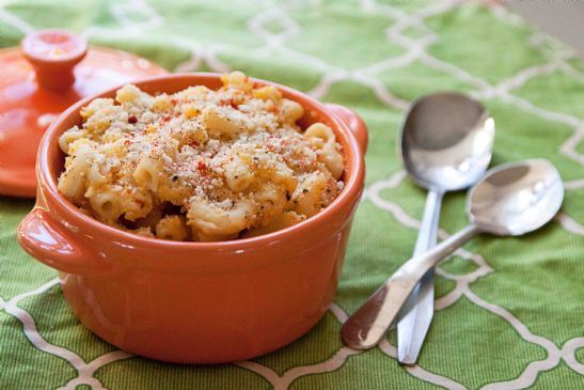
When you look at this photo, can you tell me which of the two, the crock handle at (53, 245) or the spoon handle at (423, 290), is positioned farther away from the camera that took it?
The spoon handle

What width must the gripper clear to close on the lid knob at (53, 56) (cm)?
2.8 cm

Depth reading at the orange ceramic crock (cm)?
42.4 cm

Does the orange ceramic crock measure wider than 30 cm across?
No

